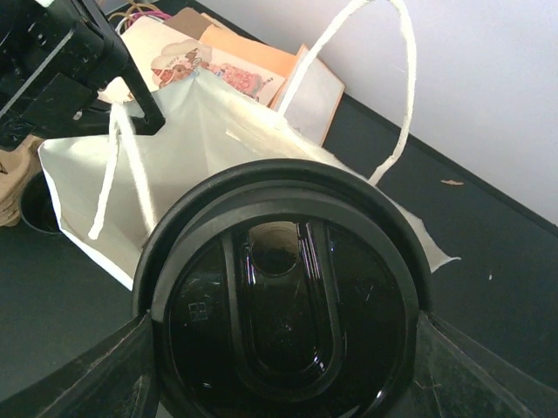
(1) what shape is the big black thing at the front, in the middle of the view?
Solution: it's round.
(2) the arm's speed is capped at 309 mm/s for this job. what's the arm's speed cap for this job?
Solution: 309 mm/s
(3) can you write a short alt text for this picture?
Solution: a white bag with twisted handles on a dark surface, seen from behind a round black part of a gripper.
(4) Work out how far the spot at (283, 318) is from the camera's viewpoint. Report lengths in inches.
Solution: Roughly 3.8in.
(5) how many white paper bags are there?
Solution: there's one white paper bag.
